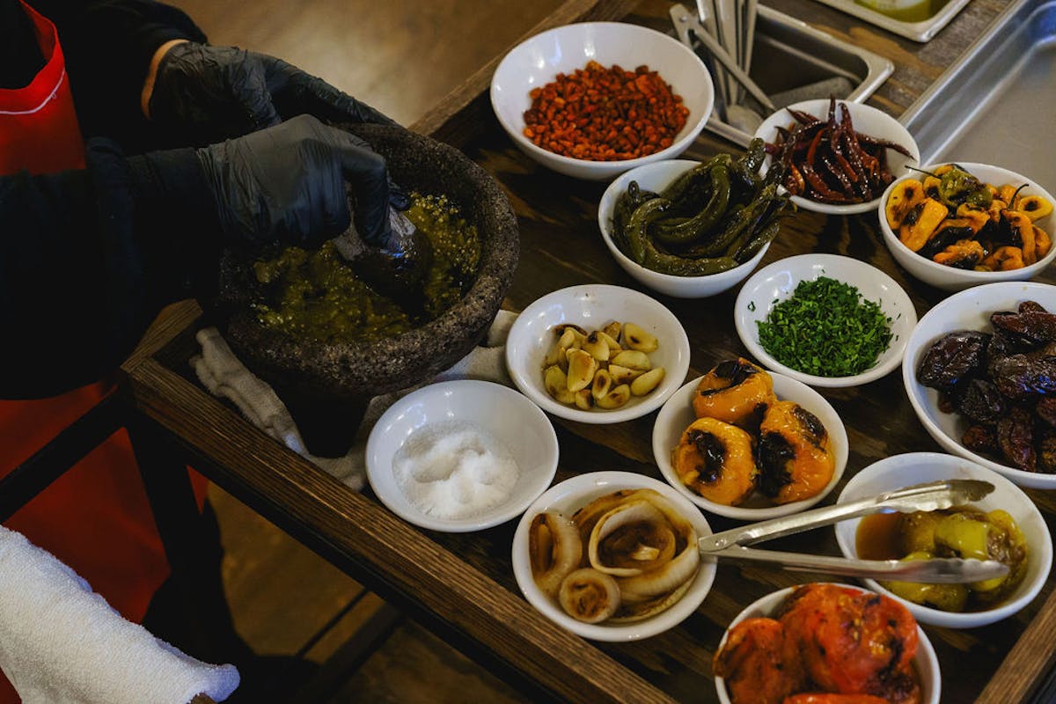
The true length of the white ceramic bowl at pixel x=607, y=54, not its pixel size, is 0.172 m.
In camera coordinates, the bowl of dried red chili seeds at pixel x=601, y=99 has a depth of 1.113 m.
In real life, the bowl of dried red chili seeds at pixel x=601, y=99 is about 0.171 m long.
